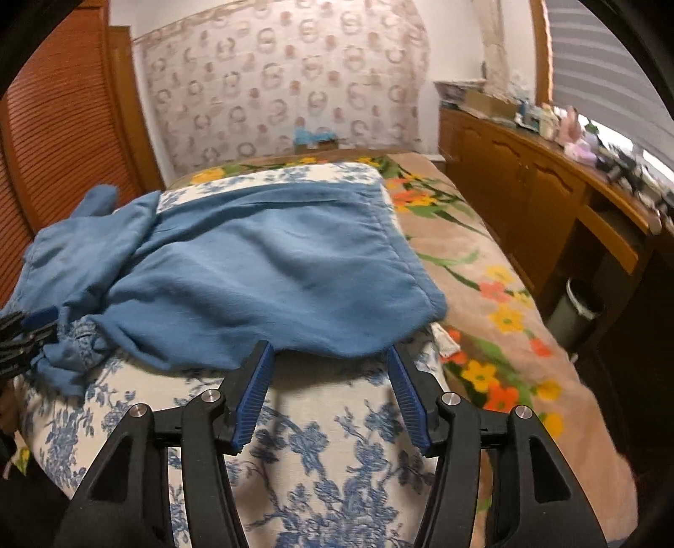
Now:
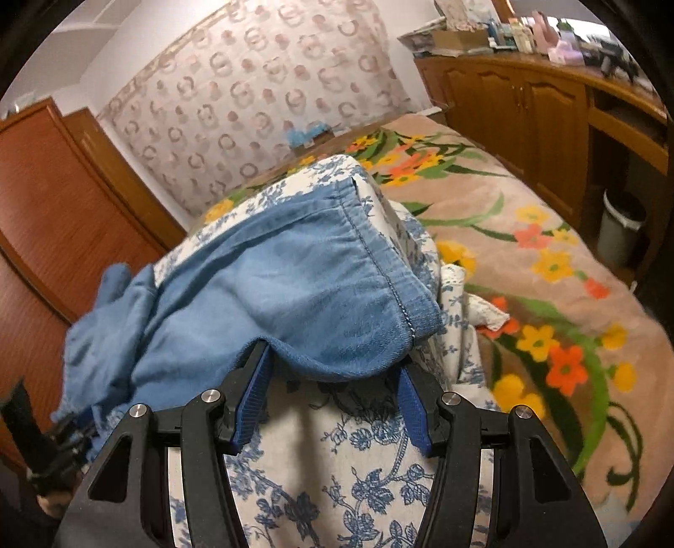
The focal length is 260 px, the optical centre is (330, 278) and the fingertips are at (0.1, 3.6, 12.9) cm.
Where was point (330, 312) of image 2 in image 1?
[364, 274]
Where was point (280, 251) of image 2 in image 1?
[305, 220]
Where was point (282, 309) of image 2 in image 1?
[319, 260]
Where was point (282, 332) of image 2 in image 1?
[315, 280]
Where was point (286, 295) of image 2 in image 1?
[318, 252]
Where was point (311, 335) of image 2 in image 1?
[343, 287]
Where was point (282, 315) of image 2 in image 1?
[319, 265]
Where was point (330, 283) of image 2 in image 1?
[357, 255]
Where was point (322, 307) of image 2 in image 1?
[356, 268]
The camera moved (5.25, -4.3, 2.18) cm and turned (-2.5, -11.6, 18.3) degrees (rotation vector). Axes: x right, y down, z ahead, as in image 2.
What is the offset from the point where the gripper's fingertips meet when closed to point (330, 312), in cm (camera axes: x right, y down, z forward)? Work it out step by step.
Match in image 1: (364, 274)
Lens distortion: small
Without the rotation = (364, 274) rotated by (2.5, 11.6, -18.3) degrees = (414, 243)
Parallax in x = 414 - 330 = 84 px
Pixels from centre = 414 - 330 = 84 px
Depth = (focal length * move right - pixels from centre * move ahead) / parallax = (260 * 5.25 - 84 * 2.18) / 84 = (1365 - 183.12) / 84 = 1181.88 / 84 = 14.1 cm
Right of the camera = (x - centre x) * depth / focal length = (330 - 330) * 14.1 / 260 = 0.0 cm
Down from the camera = (y - centre y) * depth / focal length = (312 - 278) * 14.1 / 260 = 1.8 cm
From the fingertips = (right, down, depth) - fingertips = (0.0, 1.8, 14.1) - (0.1, 3.6, 12.9) = (-0.1, -1.8, 1.2) cm
Between the fingers? no
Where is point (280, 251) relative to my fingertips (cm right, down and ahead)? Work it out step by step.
Match in image 1: (305, 220)
Lens distortion: small
Without the rotation = (305, 220) rotated by (2.5, 11.6, -18.3) degrees = (338, 211)
Parallax in x = 338 - 280 = 58 px
Pixels from centre = 338 - 330 = 8 px
Depth = (focal length * move right - pixels from centre * move ahead) / parallax = (260 * 5.25 - 8 * 2.18) / 58 = (1365 - 17.44) / 58 = 1347.56 / 58 = 23.2 cm
Right of the camera = (x - centre x) * depth / focal length = (280 - 330) * 23.2 / 260 = -4.5 cm
Down from the camera = (y - centre y) * depth / focal length = (251 - 278) * 23.2 / 260 = -2.4 cm
From the fingertips = (right, down, depth) - fingertips = (-4.5, -2.4, 23.2) - (0.1, 3.6, 12.9) = (-4.6, -6.0, 10.3) cm
Between the fingers? no
